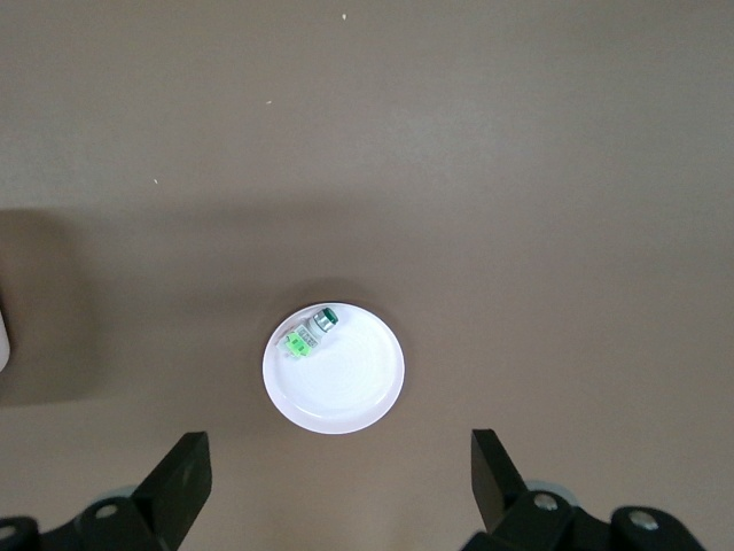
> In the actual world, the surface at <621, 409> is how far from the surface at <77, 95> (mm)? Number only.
811
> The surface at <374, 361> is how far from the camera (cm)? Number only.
59.4
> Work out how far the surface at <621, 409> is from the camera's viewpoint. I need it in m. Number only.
0.623
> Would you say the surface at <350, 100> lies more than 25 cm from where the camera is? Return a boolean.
True
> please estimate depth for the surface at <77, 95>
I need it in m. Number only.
0.514
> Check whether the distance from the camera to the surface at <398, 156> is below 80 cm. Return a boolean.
True
